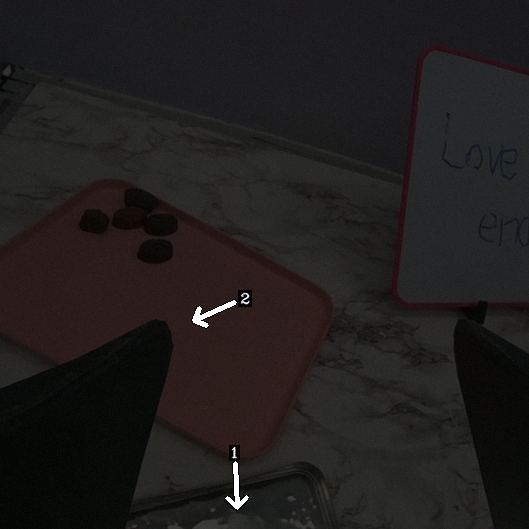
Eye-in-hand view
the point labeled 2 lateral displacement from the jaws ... 5.1 in left
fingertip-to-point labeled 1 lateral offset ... 2.7 in left
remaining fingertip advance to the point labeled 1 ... 0.7 in
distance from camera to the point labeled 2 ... 18.6 in
